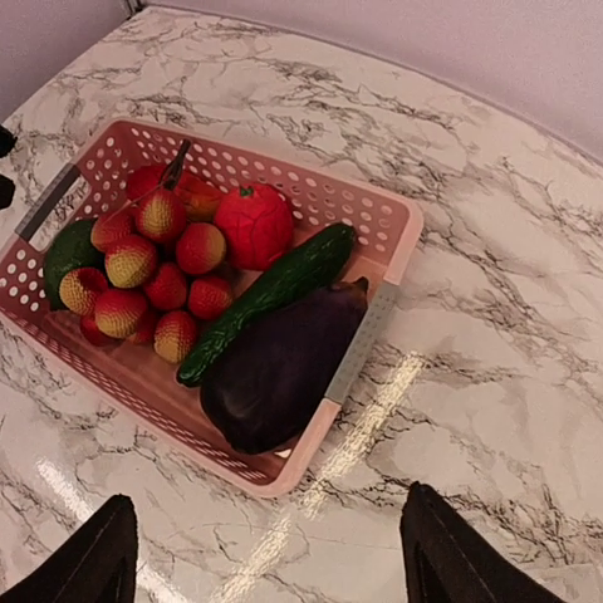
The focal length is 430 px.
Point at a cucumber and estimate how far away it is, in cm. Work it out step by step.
Location: (312, 264)
Edge pixels: (180, 366), (355, 232)
Size in the image = √((355 - 180)² + (366 - 232)²) = 220 px
Real size ≈ 16.3 cm
Depth = focal length · real size / size in the image = 430 · 16.3 / 220 = 31.9 cm
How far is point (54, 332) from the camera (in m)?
0.370
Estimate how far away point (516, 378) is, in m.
0.291
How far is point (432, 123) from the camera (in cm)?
40.9
